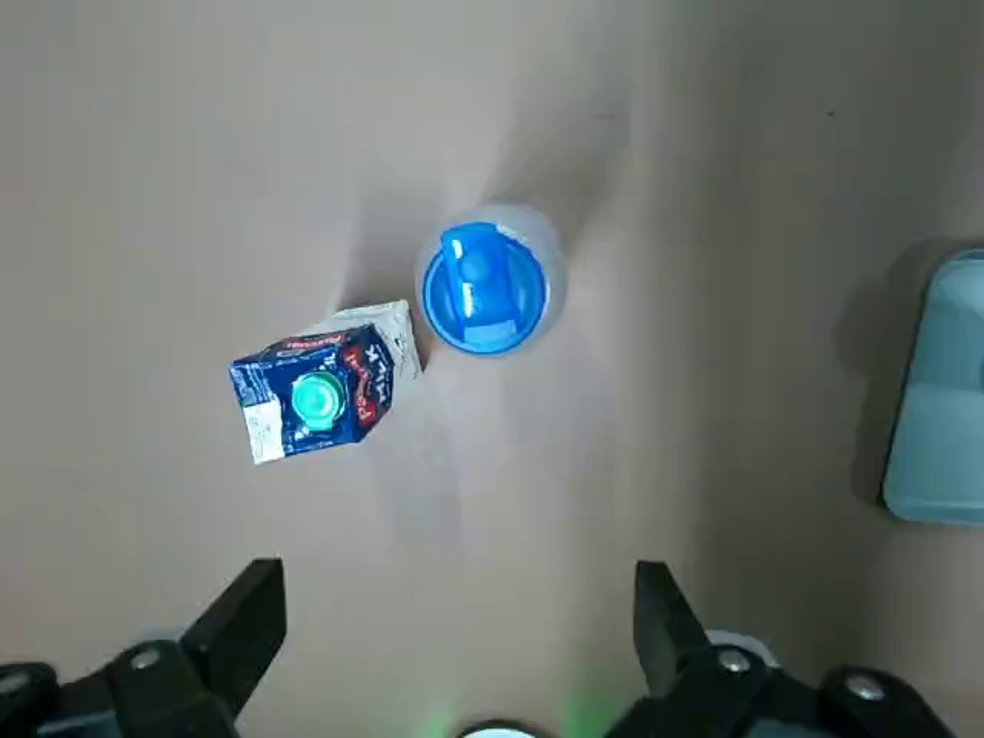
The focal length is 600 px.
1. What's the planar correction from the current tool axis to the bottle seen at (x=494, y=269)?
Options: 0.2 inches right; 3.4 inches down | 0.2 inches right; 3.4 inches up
0.2 inches right; 3.4 inches up
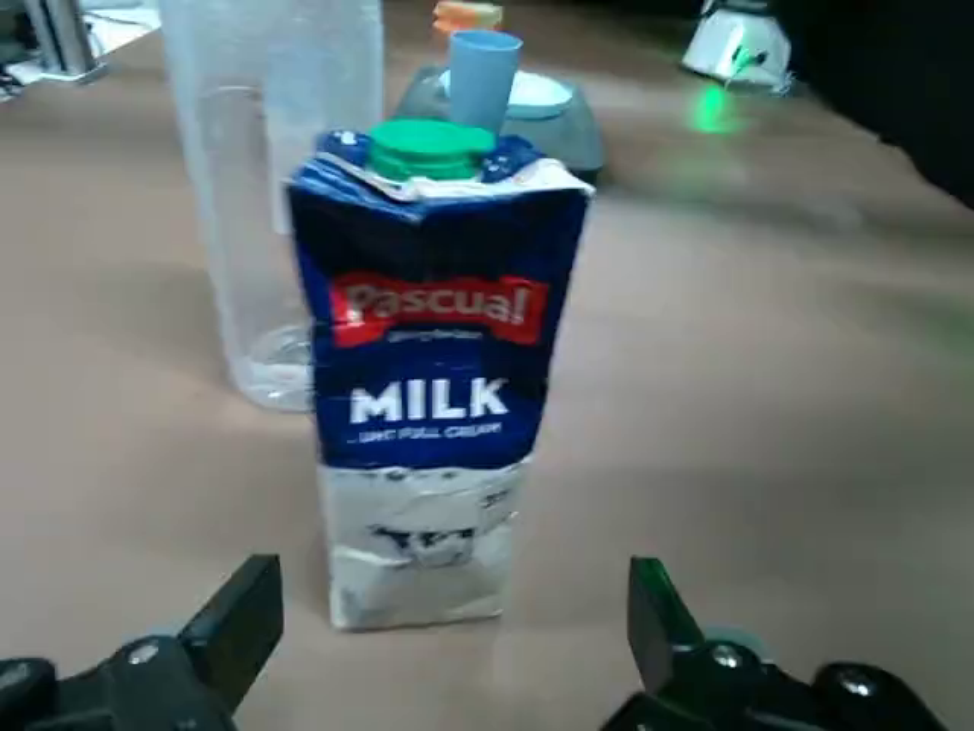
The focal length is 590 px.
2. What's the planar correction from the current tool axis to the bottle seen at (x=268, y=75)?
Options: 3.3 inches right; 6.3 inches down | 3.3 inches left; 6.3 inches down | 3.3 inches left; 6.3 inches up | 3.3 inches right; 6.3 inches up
3.3 inches left; 6.3 inches up
